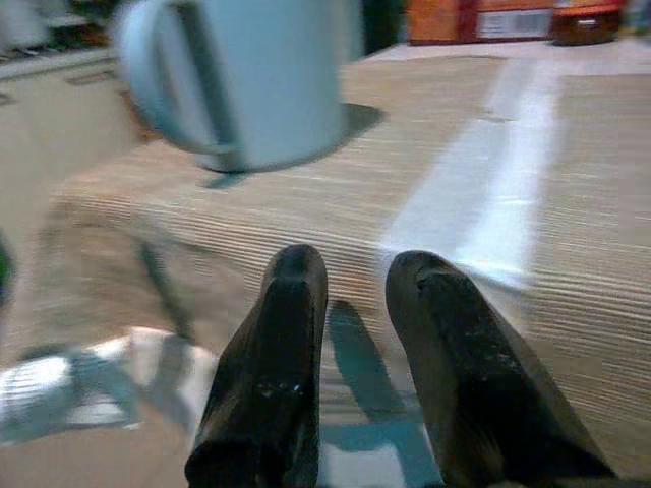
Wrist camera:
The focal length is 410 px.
How far away does the mug near column 244, row 75 sit from the point where this was shot in m? Number only. Answer: 0.166
Could you estimate how far the spot at column 87, row 381 is from the camera in m? Number only. Answer: 0.222
The spot at column 301, row 100 vs the spot at column 634, row 365: is the first one nearer the camera? Answer: no
Compute the norm of the vector from the mug near column 244, row 75 to the spot at column 414, row 39. I need it in m. Number only. Answer: 0.416
Between the spot at column 268, row 304 and the spot at column 634, row 365, what's the distance in m? Number only. Answer: 0.088
In terms of distance from the camera, does the spot at column 275, row 304 exceed the spot at column 414, row 39? Answer: no
What's the depth of the spot at column 545, row 348 in this frame in m? Number only. Answer: 0.102
From where this photo was taken, how far away is the spot at column 268, row 304 in m? Number only. Answer: 0.075
